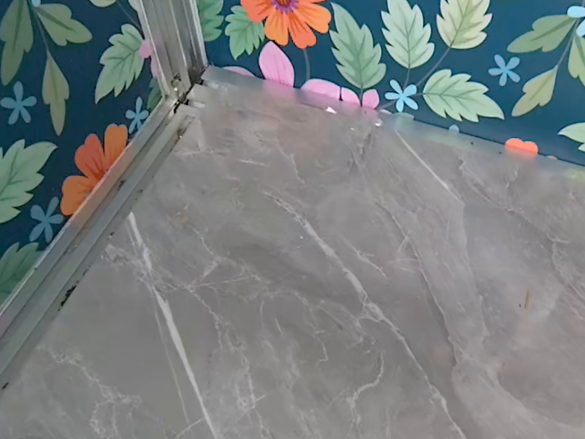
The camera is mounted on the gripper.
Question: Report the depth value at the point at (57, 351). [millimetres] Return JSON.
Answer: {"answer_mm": 405}

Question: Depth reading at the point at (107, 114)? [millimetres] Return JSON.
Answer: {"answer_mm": 562}

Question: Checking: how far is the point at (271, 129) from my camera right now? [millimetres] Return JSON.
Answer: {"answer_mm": 525}

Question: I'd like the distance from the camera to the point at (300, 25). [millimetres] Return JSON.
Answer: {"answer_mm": 535}

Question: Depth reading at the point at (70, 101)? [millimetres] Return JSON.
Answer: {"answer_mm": 516}

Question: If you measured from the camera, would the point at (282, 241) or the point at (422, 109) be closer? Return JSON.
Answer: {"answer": "point at (282, 241)"}

